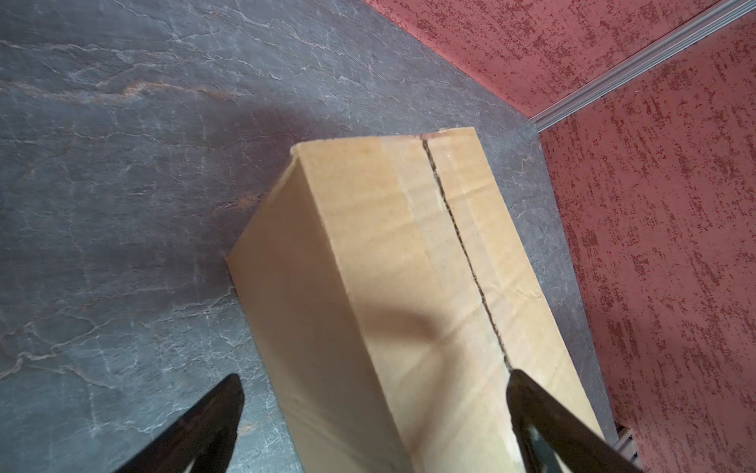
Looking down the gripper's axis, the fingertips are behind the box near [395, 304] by 1.7 cm.
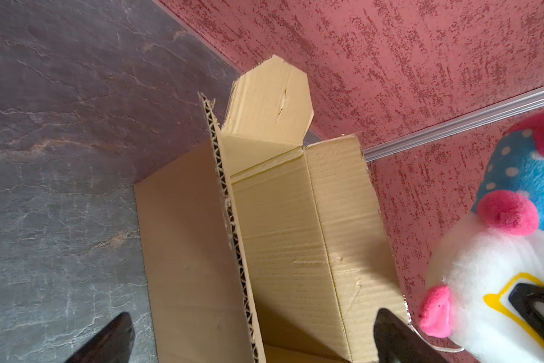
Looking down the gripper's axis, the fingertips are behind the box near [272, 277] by 17.0 cm.
